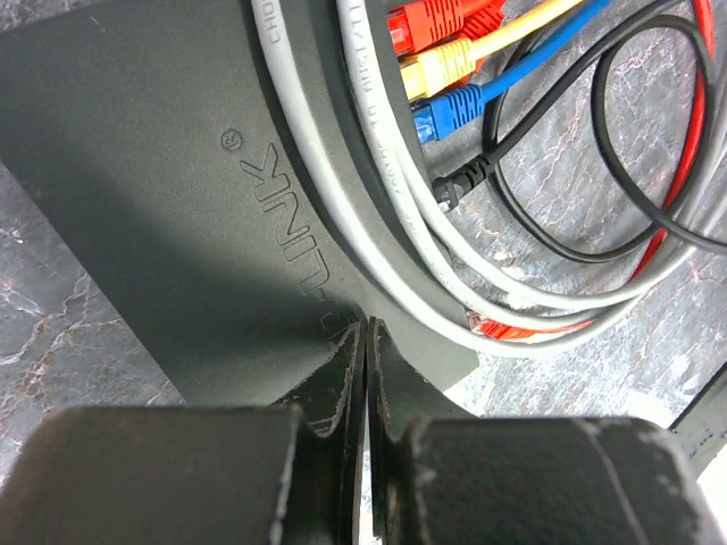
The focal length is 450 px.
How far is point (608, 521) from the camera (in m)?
0.029
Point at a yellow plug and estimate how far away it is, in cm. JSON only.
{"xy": [435, 68], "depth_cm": 14.2}
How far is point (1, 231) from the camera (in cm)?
11.6
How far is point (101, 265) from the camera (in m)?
0.111
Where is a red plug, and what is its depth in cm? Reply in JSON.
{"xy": [420, 23], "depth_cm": 13.6}
